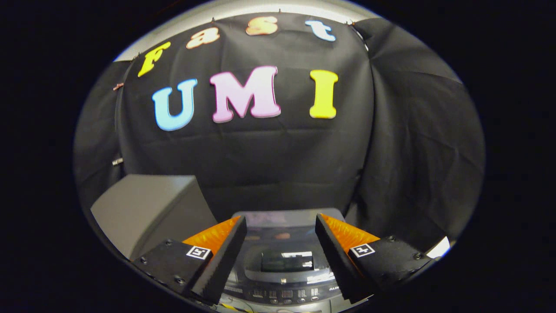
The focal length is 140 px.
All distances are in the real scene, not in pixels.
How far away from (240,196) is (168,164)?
0.543m

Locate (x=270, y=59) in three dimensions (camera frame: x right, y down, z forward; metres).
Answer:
(-0.053, -0.585, 0.529)

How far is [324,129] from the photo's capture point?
709 mm

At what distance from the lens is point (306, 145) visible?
739mm

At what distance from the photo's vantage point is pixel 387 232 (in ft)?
2.005

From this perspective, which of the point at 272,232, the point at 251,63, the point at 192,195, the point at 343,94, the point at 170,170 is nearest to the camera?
the point at 192,195

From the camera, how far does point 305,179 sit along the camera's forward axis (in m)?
0.832

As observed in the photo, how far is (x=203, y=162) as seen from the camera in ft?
2.409

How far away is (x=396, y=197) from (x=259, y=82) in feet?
3.349

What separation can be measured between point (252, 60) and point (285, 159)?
0.636 metres

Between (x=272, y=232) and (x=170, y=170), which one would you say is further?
(x=170, y=170)

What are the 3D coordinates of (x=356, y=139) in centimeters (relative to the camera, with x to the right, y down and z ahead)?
(44.7, -15.5, 74.5)

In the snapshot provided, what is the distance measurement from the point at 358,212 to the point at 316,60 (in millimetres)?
1168

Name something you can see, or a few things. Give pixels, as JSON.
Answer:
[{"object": "washing machine", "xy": [284, 261]}, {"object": "control panel", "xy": [287, 295]}]

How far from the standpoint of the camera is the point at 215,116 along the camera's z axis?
2.094 feet

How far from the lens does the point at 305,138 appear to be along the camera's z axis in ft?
2.371

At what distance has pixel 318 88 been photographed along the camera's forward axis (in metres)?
0.611

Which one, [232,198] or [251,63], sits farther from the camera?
[232,198]
